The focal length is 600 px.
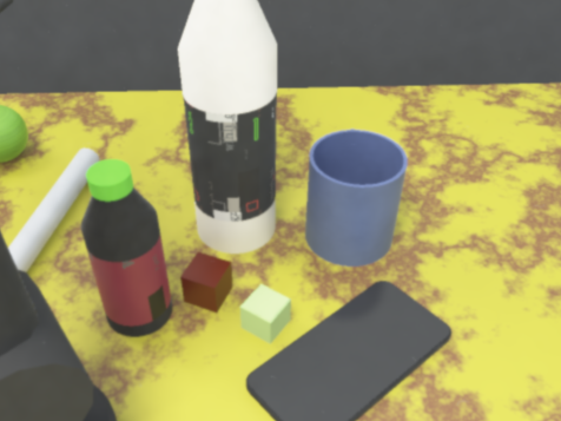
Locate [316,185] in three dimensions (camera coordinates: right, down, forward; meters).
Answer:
(0.030, -0.021, 0.509)

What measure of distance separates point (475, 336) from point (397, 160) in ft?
0.528

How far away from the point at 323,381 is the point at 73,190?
1.043 ft

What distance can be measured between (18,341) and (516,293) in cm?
40.8

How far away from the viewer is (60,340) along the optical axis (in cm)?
31.3

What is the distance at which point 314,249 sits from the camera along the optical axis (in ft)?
1.819

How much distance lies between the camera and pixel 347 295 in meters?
0.518

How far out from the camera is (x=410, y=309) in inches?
19.57

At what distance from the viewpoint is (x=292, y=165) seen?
657 millimetres

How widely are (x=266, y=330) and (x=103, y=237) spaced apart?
14.7 cm

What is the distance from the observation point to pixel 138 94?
76.8cm

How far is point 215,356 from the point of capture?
468 millimetres

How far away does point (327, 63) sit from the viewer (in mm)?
1012

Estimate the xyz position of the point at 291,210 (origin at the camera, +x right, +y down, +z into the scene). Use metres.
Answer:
(0.011, 0.000, 0.601)

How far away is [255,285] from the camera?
524 mm

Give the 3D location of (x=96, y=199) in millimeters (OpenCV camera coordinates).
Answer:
(-127, -7, 408)

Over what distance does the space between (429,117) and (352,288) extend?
11.79 inches
